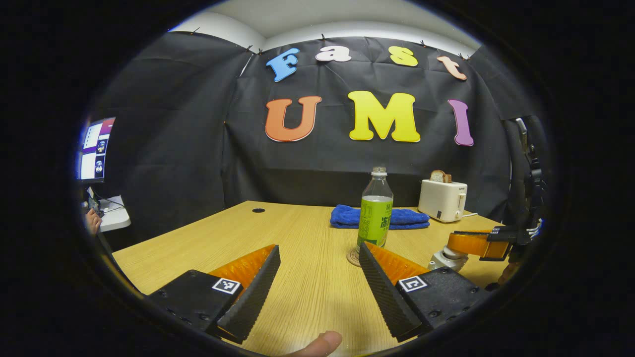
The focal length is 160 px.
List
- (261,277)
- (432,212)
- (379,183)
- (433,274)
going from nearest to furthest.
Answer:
(433,274) → (261,277) → (379,183) → (432,212)

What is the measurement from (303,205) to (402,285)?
0.652 meters

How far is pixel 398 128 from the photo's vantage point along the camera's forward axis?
1.988 ft

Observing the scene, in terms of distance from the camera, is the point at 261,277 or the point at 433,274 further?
the point at 261,277

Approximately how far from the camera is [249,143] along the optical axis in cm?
70.8

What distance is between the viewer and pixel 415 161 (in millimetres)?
606

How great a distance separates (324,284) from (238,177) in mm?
701

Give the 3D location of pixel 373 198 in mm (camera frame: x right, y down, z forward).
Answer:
(93, 32, 251)

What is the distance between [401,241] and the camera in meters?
0.345

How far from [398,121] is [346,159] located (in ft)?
1.053

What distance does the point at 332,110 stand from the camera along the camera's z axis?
656 mm

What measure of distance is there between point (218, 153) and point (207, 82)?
0.463 meters

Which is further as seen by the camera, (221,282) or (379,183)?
(379,183)

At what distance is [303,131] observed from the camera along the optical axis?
0.679m

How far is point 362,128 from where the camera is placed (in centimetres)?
63.2

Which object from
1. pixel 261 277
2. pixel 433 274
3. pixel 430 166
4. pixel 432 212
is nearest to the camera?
pixel 433 274

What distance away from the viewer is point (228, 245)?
30.5 centimetres

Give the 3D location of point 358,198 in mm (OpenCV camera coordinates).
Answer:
(175, 79, 653)

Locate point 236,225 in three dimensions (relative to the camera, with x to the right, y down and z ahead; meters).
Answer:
(-0.251, 0.154, 0.430)

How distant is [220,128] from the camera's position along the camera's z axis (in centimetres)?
66.8

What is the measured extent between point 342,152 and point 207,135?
2.118 feet

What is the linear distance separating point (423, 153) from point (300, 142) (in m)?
0.566
